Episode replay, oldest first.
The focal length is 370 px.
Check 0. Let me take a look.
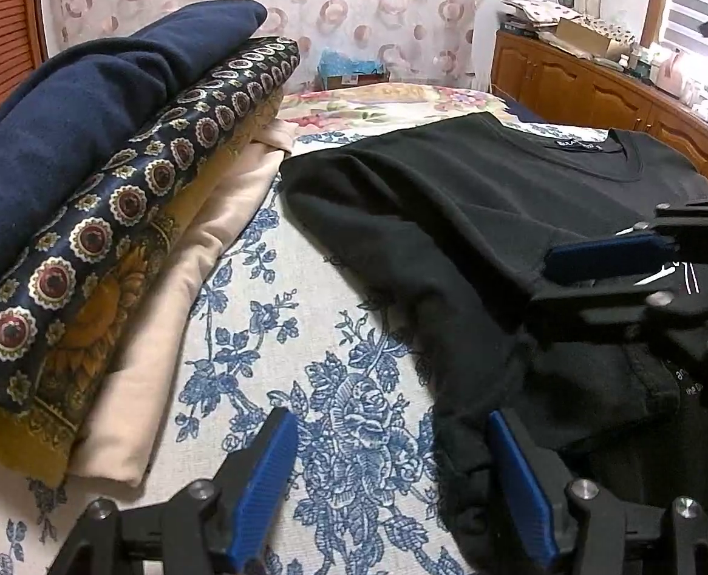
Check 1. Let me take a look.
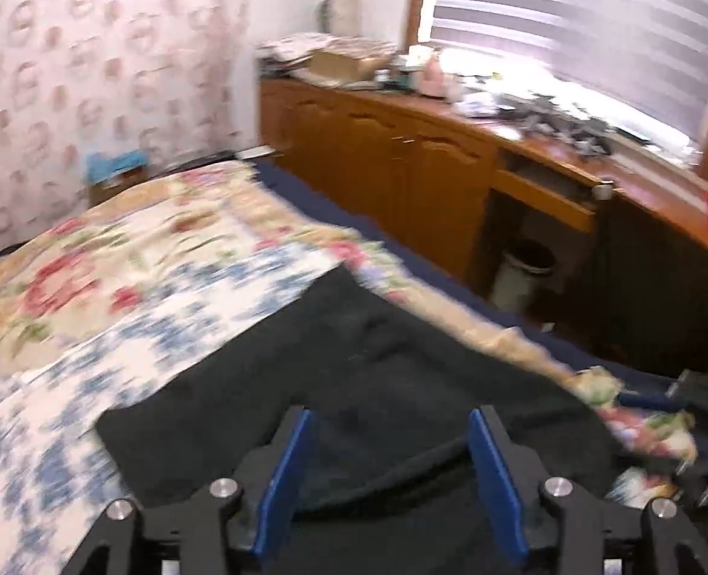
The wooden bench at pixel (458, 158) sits 124 centimeters from the camera.
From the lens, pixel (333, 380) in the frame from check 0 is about 14 centimeters away.
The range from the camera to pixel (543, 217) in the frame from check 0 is 20 centimeters.
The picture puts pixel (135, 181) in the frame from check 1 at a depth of 153 centimeters.
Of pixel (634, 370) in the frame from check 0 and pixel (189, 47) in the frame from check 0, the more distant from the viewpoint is pixel (189, 47) in the frame from check 0.
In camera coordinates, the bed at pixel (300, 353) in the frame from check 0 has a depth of 15 centimeters.
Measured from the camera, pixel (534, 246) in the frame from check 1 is 154 centimeters away.
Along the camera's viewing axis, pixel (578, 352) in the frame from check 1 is 70 centimeters out.
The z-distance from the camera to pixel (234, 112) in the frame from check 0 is 18 centimeters.
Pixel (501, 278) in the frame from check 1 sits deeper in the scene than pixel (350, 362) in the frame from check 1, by 124 centimeters.
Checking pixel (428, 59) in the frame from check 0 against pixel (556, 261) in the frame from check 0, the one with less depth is pixel (556, 261) in the frame from check 0.
